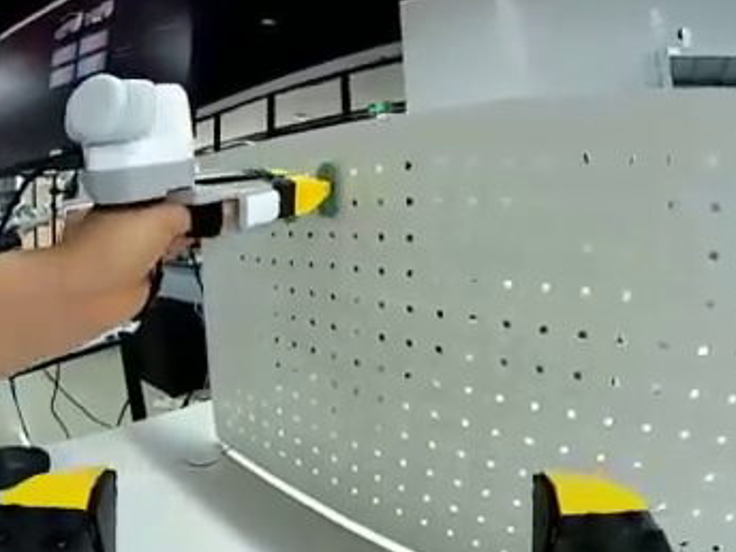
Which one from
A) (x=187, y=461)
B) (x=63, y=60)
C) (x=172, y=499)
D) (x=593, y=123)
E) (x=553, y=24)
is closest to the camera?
(x=593, y=123)

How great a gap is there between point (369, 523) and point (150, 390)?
2.780 metres

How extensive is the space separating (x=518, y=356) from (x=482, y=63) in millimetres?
2823

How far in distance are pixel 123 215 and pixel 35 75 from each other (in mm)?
742

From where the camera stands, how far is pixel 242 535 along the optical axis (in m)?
0.373

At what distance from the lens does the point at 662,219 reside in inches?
8.29

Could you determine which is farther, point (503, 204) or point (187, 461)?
point (187, 461)

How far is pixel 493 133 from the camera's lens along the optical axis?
0.887ft

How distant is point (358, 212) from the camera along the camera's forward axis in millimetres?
349

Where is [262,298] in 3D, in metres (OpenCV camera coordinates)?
(-0.105, 0.023, 0.440)

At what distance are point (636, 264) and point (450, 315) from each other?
131mm

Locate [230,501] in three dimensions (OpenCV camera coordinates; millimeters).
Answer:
(-142, 245, 427)

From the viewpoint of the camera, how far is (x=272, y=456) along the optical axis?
465 mm

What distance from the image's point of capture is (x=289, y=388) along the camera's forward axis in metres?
0.429

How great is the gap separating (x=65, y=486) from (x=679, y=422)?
28.9cm

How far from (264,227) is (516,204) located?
24.8 centimetres

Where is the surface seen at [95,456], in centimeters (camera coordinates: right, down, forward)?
(-34.5, 23.9, 47.4)

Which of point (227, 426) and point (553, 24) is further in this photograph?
point (553, 24)

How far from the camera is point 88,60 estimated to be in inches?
23.81

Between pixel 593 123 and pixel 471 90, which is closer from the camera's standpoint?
pixel 593 123

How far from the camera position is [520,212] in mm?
266

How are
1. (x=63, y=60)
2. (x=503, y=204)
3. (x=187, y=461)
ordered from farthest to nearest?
(x=63, y=60) > (x=187, y=461) > (x=503, y=204)

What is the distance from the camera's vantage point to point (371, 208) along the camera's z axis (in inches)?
13.39
